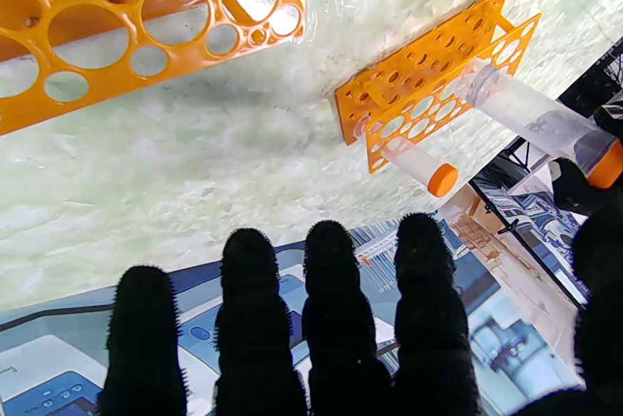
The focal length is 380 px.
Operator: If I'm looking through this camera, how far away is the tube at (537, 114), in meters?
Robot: approximately 0.241 meters
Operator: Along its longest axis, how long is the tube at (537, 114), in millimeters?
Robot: approximately 118 millimeters
